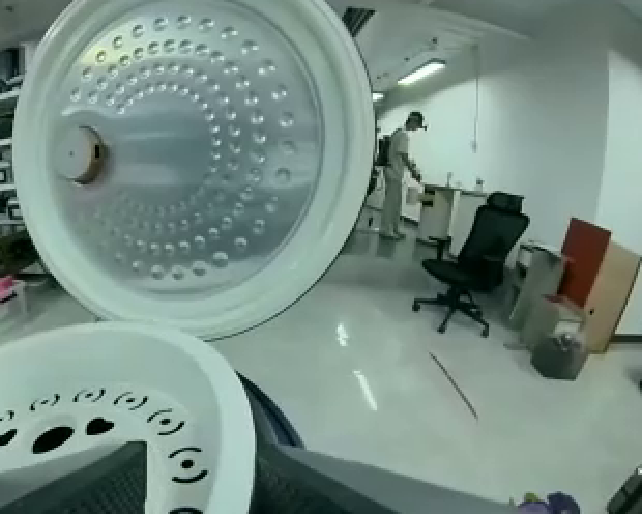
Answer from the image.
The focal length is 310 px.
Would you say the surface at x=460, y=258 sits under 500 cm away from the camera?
yep
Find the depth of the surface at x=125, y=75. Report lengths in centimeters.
17.3
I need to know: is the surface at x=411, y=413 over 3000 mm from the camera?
nope
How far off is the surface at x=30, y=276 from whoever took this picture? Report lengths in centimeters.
198.0
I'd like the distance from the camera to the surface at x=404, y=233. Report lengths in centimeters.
519.1
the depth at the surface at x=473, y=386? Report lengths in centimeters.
187.1
